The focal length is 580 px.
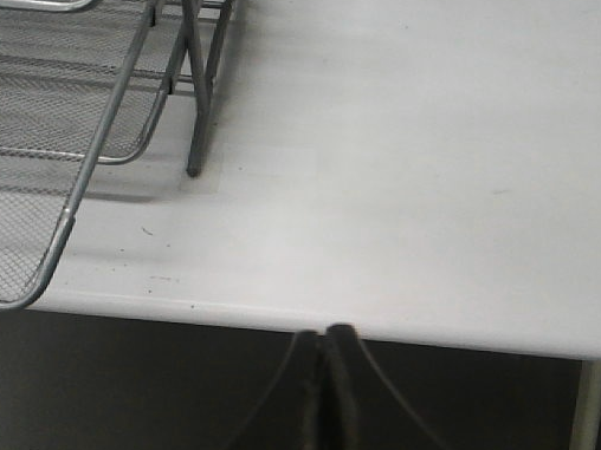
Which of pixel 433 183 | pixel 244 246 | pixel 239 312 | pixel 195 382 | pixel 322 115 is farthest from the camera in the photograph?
pixel 195 382

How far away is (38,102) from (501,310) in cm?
40.3

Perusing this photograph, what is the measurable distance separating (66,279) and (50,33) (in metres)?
0.253

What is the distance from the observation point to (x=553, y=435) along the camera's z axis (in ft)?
3.186

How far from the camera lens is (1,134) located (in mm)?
470

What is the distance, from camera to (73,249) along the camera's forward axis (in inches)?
16.91

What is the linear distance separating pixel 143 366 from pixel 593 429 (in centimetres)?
75.1

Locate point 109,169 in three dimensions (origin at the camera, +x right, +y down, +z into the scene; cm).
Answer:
(-15.1, -4.4, 46.9)

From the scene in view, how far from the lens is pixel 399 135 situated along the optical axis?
19.22 inches

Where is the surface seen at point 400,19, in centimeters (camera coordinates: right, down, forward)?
(9.8, -20.2, 56.7)

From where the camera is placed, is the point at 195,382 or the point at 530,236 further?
the point at 195,382

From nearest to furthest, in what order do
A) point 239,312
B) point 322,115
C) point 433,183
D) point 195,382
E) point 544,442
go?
point 239,312
point 433,183
point 322,115
point 544,442
point 195,382

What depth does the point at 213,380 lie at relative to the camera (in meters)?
1.066

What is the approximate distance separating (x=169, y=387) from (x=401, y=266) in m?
0.757

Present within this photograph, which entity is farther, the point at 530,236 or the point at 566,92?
the point at 566,92

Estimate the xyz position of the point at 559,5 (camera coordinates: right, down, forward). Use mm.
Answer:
(260, -221, 578)

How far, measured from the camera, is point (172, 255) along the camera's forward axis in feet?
1.400

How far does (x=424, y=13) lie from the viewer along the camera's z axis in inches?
22.53

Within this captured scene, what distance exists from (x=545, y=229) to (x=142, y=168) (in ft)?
1.039

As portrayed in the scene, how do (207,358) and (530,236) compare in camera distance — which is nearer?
(530,236)

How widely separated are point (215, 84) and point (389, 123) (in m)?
0.158

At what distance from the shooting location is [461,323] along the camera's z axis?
39.8 centimetres

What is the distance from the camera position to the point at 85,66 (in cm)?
51.6
